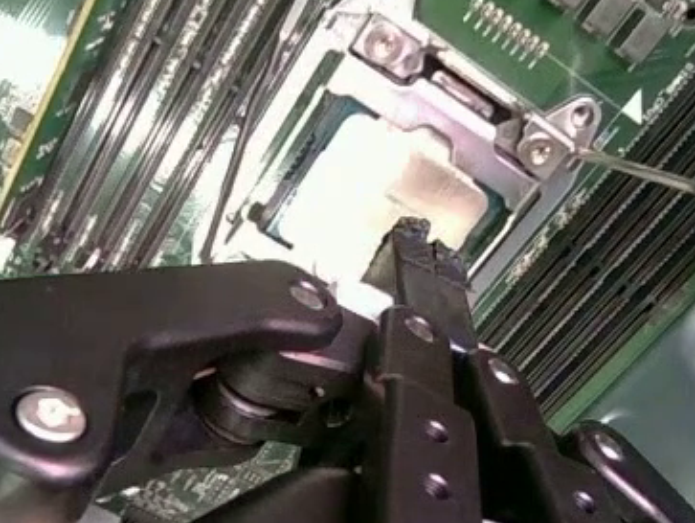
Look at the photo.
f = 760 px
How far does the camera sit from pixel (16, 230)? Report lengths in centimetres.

19.1

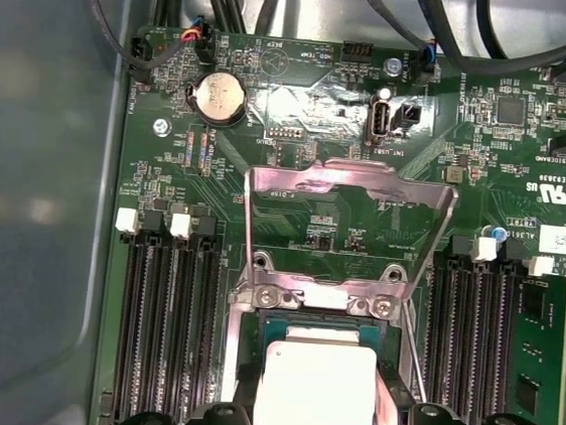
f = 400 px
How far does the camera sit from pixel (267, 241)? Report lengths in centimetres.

16.5

